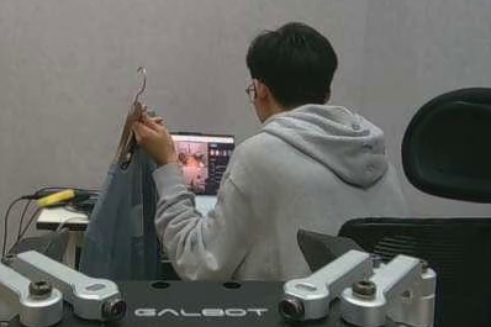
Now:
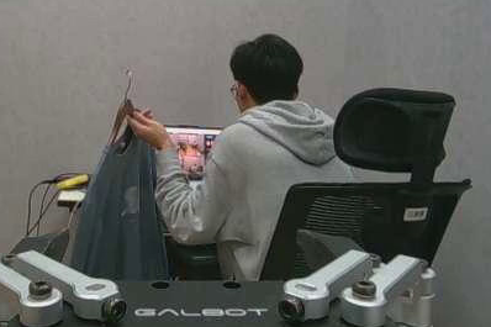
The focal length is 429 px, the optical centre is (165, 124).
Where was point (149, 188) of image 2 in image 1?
[150, 211]
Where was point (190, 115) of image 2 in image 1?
[192, 120]
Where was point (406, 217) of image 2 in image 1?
out of view
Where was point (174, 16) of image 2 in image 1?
[174, 8]
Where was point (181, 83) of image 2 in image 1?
[182, 84]
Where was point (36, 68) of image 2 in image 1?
[16, 66]
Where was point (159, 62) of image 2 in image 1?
[157, 60]
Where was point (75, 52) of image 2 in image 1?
[61, 48]
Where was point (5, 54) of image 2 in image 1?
out of view
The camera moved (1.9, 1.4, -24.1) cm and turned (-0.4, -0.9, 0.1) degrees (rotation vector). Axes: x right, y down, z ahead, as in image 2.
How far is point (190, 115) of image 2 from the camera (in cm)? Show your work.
Match in image 1: (192, 120)
Lens distortion: small
With the camera's turn undone = (192, 120) rotated by (0.4, 0.9, -0.1) degrees = (199, 117)
Shift in x = 199 - 190 = 9 px, too small to triangulate
Depth by eye ≈ 202.8 cm
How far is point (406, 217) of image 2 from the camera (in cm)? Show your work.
Match in image 1: out of view, so can't triangulate
Depth by eye ≈ 83.6 cm
